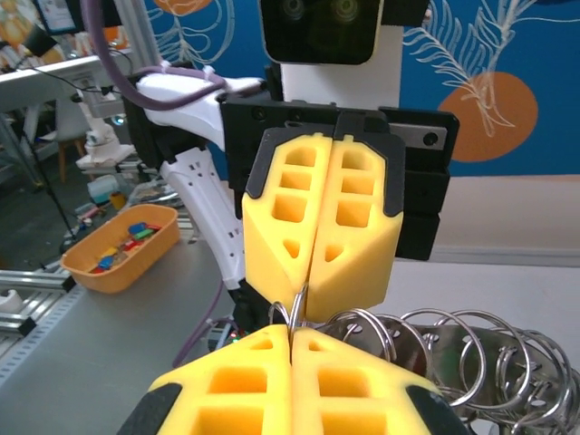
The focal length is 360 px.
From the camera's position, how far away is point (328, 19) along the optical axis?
4.95 inches

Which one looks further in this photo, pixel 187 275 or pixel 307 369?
pixel 187 275

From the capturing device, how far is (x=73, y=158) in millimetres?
3585

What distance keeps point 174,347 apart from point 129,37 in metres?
0.552

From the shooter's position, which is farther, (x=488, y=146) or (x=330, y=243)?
(x=488, y=146)

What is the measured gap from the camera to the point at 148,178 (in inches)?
48.49

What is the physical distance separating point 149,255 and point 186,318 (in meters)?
0.191

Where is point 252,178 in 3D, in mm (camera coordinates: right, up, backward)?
(-12, 13, -117)

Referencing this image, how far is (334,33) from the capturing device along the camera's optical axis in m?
0.129

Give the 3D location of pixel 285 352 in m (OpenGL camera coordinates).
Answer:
(-0.001, -0.029, -0.076)

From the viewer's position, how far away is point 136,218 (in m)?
0.886

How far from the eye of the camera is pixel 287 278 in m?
0.093

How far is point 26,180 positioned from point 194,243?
3.419 metres

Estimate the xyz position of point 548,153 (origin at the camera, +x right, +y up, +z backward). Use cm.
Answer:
(45.8, 11.2, -62.0)

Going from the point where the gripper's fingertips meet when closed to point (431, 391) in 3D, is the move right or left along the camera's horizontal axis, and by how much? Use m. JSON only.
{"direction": "right", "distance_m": 0.024}

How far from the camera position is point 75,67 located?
0.753m

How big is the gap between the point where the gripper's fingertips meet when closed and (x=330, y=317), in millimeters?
13

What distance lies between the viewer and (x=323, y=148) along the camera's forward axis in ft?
0.408

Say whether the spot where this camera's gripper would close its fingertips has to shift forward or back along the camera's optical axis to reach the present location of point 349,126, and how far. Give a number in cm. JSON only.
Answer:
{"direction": "forward", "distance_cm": 4.1}

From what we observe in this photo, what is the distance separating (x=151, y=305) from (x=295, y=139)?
0.638m

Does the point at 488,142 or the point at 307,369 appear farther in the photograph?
the point at 488,142

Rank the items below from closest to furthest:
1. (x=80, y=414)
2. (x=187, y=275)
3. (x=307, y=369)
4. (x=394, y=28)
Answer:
1. (x=307, y=369)
2. (x=394, y=28)
3. (x=80, y=414)
4. (x=187, y=275)

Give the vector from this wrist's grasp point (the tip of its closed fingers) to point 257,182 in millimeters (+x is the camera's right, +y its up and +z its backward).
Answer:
(-11, 45, -21)

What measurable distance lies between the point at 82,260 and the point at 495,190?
862mm

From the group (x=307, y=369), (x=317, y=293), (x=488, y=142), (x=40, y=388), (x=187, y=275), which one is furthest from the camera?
(x=187, y=275)

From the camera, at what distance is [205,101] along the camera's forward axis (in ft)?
1.052
